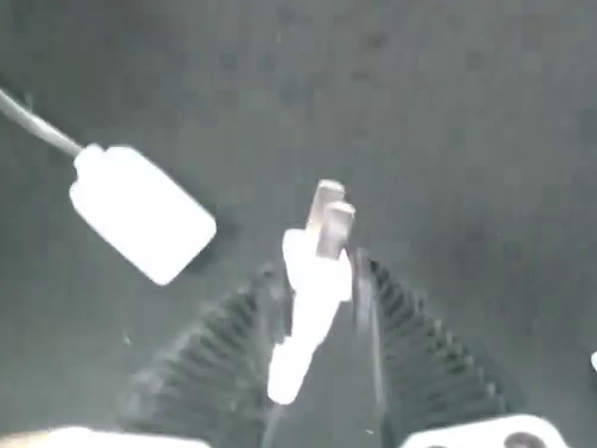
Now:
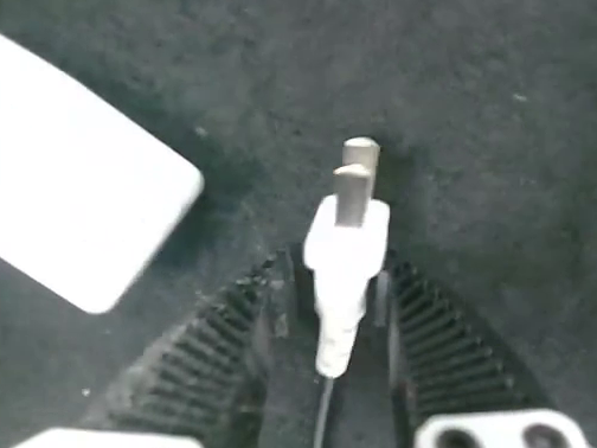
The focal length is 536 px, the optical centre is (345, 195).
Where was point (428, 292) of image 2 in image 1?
on the gripper
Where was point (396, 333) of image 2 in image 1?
on the gripper
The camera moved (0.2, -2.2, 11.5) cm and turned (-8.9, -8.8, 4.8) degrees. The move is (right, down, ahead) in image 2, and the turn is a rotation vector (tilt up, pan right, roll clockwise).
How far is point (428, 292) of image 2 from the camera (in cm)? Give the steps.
Match in image 1: it moves with the camera, so can't triangulate
Estimated depth ~ 10.8 cm
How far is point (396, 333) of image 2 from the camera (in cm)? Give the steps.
Match in image 1: it moves with the camera, so can't triangulate
Estimated depth ~ 9.9 cm
